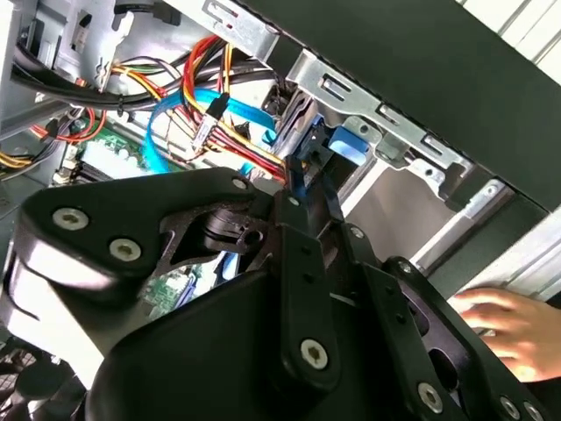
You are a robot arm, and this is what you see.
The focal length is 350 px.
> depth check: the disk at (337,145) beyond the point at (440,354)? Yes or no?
yes
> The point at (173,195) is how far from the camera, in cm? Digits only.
9.1
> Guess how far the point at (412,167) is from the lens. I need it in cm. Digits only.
15.1
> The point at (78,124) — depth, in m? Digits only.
0.293
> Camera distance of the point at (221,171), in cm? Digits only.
11.4
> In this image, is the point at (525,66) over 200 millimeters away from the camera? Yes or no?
no
